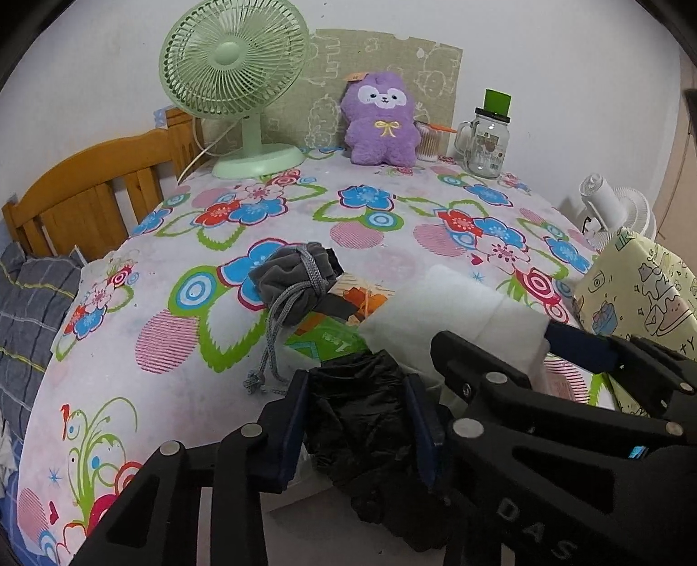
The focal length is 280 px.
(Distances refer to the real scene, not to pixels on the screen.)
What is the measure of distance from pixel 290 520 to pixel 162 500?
0.085 m

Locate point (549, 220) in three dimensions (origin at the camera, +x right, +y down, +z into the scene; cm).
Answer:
(33.6, -11.3, 37.5)

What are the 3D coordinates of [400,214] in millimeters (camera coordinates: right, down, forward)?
(61, -83, 325)

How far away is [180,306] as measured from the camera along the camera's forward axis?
0.199 meters

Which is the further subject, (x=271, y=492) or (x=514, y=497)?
(x=271, y=492)

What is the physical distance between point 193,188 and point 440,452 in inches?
19.15

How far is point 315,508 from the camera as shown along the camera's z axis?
10.1 cm

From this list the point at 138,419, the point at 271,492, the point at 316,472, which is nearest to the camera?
the point at 271,492

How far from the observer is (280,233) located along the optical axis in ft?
0.926

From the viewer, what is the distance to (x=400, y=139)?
45.0 centimetres

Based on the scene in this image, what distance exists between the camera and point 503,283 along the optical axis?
236mm

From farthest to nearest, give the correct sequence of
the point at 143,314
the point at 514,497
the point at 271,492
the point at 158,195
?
the point at 158,195
the point at 143,314
the point at 271,492
the point at 514,497

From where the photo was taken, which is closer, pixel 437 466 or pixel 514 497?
pixel 514 497

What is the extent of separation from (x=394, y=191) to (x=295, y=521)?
0.390 meters

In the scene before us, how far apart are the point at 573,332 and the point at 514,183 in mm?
536

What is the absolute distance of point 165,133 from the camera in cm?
45.6

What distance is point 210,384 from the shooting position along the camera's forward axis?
0.494 ft

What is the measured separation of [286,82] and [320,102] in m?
0.206

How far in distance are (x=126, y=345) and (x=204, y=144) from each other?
1.777ft

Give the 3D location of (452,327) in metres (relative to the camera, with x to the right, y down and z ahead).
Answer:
(0.052, 0.022, 0.132)

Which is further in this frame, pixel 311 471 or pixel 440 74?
pixel 440 74

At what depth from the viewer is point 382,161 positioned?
48.3 centimetres

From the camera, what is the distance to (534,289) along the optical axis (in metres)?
0.233
